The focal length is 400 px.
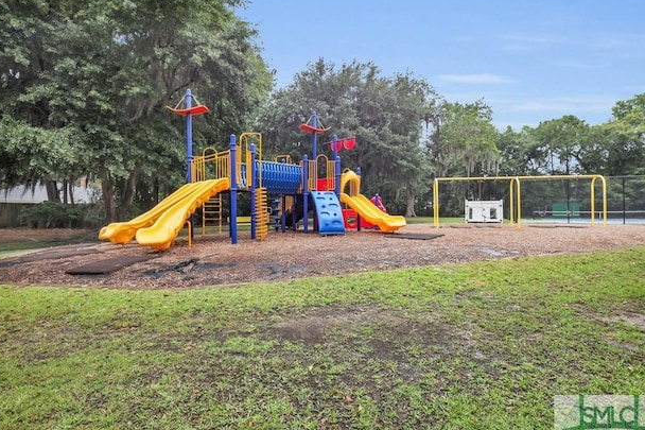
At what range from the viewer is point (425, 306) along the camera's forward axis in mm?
4061

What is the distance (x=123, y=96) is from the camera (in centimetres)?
1233

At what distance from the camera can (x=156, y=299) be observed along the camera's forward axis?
466 centimetres

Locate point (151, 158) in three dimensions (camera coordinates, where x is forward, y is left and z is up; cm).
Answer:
(1281, 550, 181)

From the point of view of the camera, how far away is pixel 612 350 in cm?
291

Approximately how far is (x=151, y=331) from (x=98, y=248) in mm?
7595

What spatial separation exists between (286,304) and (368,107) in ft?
58.6

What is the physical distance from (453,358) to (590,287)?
2.91 m

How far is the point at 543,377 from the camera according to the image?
2564 mm

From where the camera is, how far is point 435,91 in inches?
1001

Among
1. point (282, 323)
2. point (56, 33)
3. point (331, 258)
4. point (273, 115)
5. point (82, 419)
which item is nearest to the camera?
point (82, 419)

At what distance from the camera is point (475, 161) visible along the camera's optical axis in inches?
1073

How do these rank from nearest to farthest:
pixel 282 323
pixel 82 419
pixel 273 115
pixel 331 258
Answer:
pixel 82 419, pixel 282 323, pixel 331 258, pixel 273 115

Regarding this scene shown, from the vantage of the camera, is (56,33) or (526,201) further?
(526,201)

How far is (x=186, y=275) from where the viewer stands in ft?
20.4

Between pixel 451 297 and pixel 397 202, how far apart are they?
938 inches

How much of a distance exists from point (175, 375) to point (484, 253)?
21.1ft

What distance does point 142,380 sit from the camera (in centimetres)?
265

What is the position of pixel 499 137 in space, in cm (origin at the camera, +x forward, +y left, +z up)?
(3167, -1408, 617)

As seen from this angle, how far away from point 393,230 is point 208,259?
6687 millimetres

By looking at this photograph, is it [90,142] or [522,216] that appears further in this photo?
[522,216]

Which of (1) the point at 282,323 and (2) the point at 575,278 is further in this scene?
(2) the point at 575,278

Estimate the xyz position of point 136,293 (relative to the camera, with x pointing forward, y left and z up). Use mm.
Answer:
(5040, 2351, -991)
